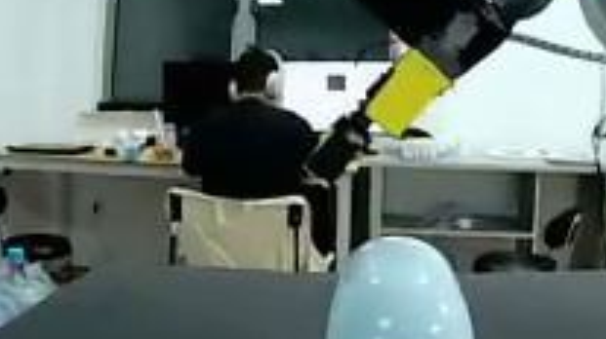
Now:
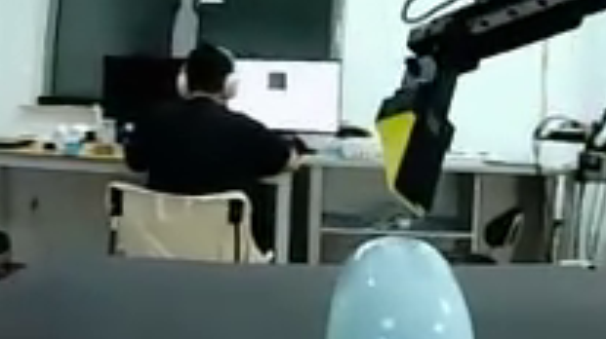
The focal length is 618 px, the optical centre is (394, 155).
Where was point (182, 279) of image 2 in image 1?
[233, 285]
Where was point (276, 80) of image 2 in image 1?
[335, 81]
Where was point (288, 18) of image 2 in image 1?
[347, 19]
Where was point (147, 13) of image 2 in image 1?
[207, 17]
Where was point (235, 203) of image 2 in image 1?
[294, 207]
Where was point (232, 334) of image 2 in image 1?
out of view
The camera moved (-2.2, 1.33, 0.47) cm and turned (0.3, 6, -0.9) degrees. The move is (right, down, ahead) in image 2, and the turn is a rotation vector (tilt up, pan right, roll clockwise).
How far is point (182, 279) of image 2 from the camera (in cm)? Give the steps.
Match in image 1: (233, 285)
Lens distortion: too large to triangulate
Estimated depth: about 61.1 cm
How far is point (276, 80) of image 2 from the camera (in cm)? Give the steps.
Match in image 1: (335, 81)
Lens distortion: small
Without the rotation = (335, 81) rotated by (-0.3, -6, 0.9) degrees = (270, 82)
Shift in x = 270 - 276 = -6 px, too small to triangulate
Estimated depth: about 262.5 cm
